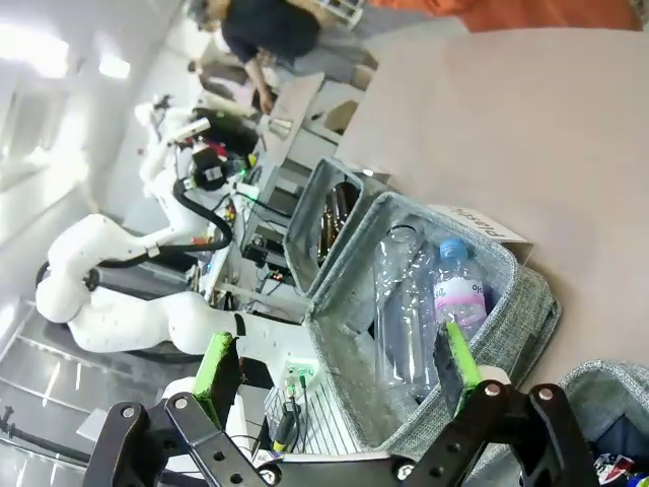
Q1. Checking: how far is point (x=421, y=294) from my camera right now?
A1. roughly 46.5 centimetres

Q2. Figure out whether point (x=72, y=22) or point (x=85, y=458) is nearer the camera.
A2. point (x=85, y=458)

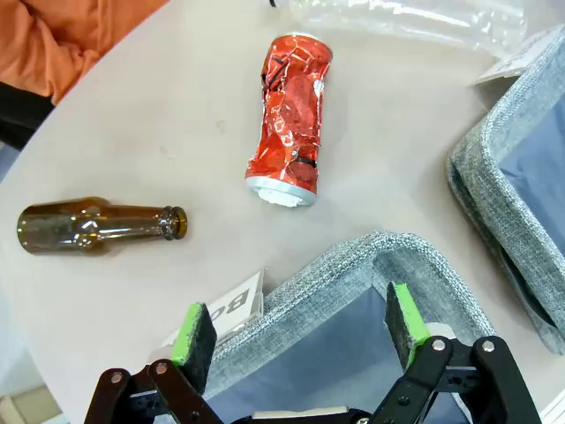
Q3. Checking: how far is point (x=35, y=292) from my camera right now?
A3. roughly 29.5 centimetres

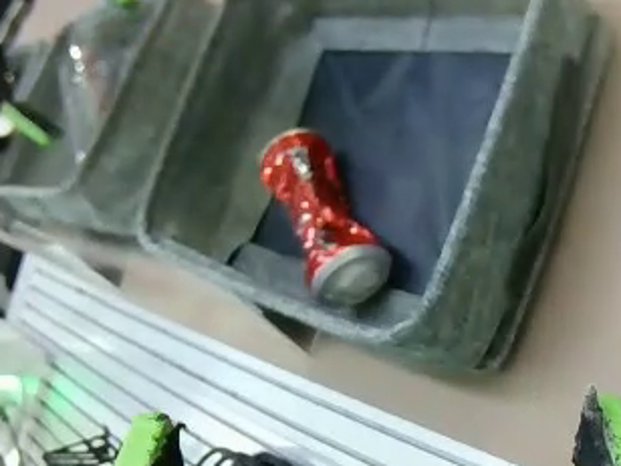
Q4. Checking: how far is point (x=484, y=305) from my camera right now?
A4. roughly 35.0 centimetres

